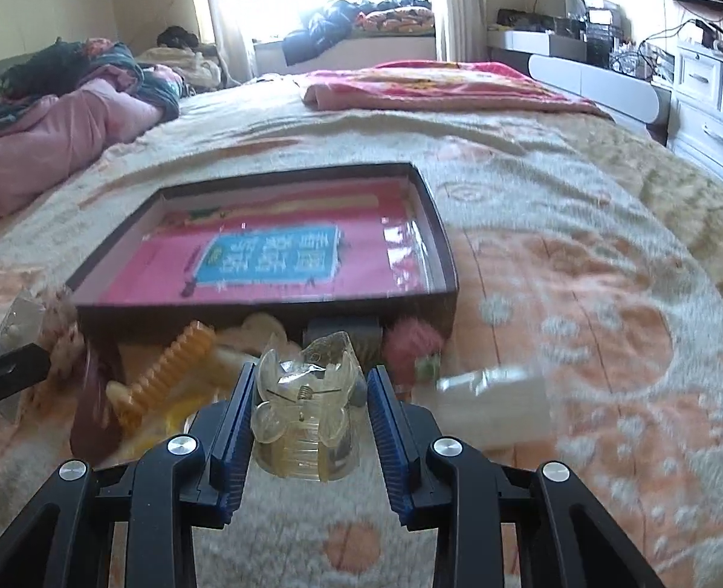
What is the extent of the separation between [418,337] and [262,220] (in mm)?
241

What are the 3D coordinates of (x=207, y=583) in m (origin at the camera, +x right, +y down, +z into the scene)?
(-0.059, 0.123, 0.110)

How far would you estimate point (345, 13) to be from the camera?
223.9 centimetres

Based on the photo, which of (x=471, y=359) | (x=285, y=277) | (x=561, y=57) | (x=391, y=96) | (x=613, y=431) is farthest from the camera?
(x=561, y=57)

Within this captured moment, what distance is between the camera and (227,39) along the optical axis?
80.38 inches

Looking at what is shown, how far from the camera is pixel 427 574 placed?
0.12 meters

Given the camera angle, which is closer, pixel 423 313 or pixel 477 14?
pixel 423 313

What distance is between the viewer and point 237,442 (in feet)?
0.26

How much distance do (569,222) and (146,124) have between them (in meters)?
1.17

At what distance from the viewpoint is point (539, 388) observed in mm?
168

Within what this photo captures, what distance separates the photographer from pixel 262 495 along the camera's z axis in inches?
5.77

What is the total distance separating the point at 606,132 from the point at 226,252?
777 millimetres

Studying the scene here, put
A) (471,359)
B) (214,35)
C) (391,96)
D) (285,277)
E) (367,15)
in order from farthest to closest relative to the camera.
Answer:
1. (367,15)
2. (214,35)
3. (391,96)
4. (285,277)
5. (471,359)

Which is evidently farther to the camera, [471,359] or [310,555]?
[471,359]

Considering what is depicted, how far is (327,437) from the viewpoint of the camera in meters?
0.10

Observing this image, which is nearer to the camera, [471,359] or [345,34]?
[471,359]

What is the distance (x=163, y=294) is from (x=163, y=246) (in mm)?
89

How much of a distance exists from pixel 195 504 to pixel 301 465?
48 millimetres

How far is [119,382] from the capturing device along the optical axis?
199mm

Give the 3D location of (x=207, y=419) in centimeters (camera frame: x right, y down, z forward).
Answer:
(-3.8, 3.2, 8.4)

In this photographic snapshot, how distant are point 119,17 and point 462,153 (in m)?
3.12

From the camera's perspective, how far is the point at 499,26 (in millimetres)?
2123

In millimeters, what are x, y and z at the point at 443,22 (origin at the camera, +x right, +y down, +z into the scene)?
(678, -1976, 2156)
